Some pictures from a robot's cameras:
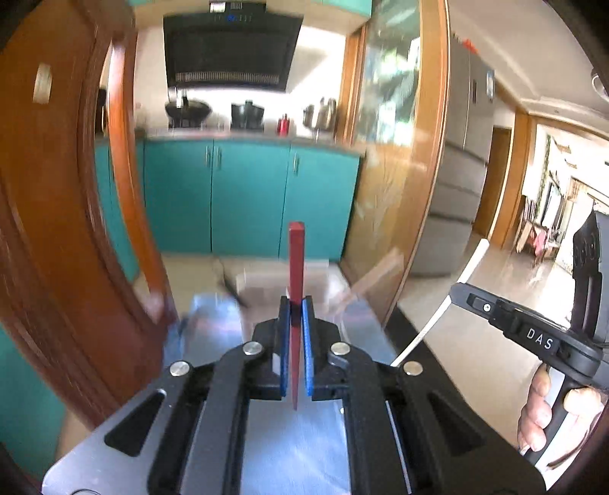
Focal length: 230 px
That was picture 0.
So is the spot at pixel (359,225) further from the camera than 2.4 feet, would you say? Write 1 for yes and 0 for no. 1
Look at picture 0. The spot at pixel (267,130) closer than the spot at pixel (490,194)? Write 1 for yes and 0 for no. 1
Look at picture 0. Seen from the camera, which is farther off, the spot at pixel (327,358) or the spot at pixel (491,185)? The spot at pixel (491,185).
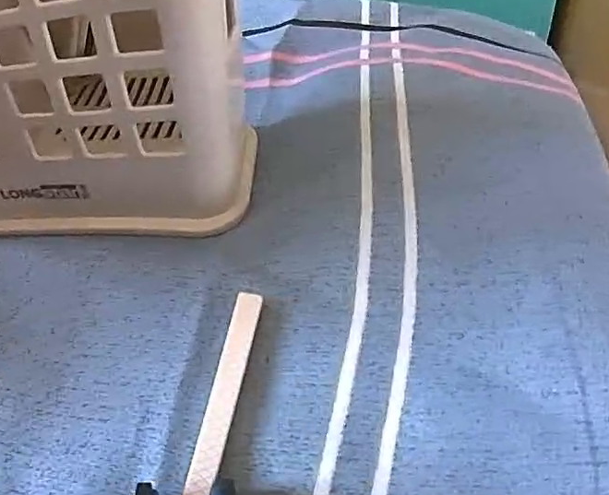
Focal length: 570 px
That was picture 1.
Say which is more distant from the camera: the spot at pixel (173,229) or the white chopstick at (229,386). The spot at pixel (173,229).
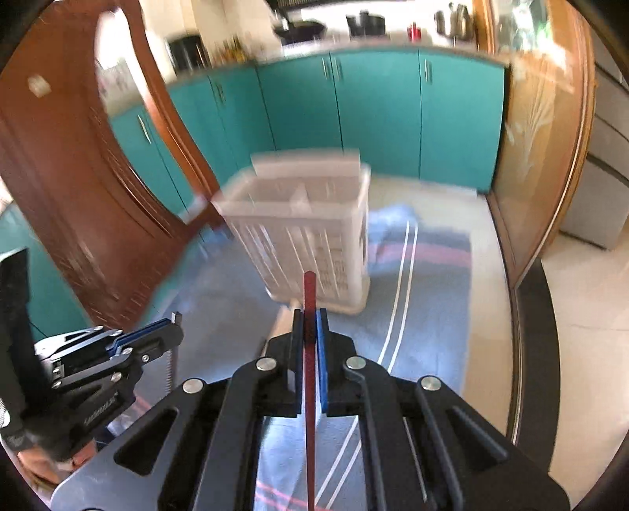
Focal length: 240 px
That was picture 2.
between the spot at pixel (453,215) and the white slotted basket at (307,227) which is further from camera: The spot at pixel (453,215).
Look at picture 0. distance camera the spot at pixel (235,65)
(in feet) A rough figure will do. 4 feet.
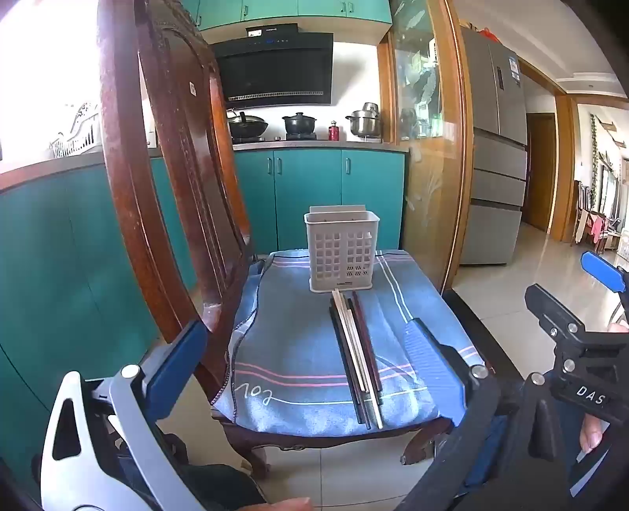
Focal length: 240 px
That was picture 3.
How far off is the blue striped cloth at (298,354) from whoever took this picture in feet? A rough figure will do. 1 foot.
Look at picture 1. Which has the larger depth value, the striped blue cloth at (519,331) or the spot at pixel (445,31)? The spot at pixel (445,31).
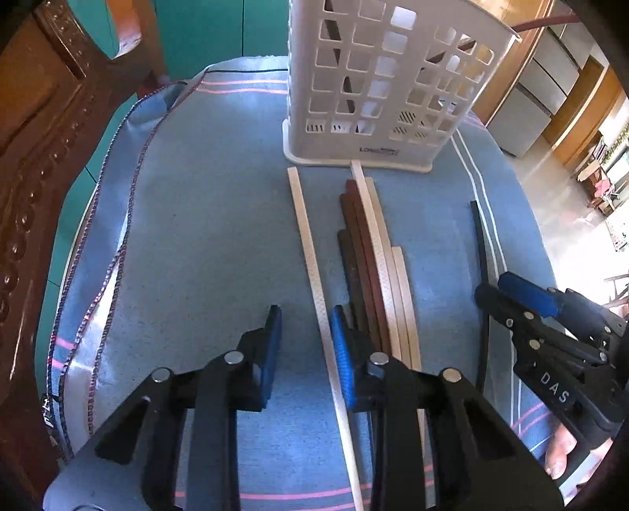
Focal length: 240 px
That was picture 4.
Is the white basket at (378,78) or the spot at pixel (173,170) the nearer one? The white basket at (378,78).
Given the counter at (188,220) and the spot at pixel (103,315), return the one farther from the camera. The counter at (188,220).
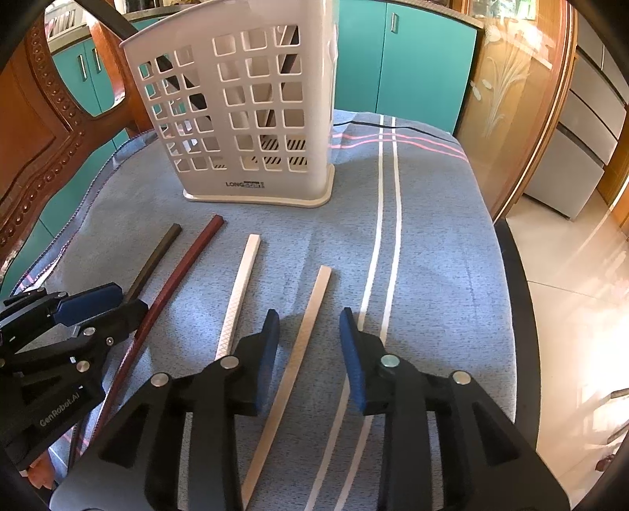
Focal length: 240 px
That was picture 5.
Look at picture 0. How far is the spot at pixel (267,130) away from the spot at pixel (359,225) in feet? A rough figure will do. 3 feet.
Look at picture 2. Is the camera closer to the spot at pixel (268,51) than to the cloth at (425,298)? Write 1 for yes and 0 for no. 0
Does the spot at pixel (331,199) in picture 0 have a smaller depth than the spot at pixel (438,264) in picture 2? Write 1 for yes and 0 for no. 0
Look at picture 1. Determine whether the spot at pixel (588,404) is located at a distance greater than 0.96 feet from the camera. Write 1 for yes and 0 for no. 0
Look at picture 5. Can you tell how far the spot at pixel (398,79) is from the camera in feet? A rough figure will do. 3 feet.
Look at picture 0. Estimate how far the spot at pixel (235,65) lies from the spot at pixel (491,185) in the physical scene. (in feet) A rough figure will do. 12 feet.
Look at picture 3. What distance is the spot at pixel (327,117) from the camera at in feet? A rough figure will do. 6 feet.
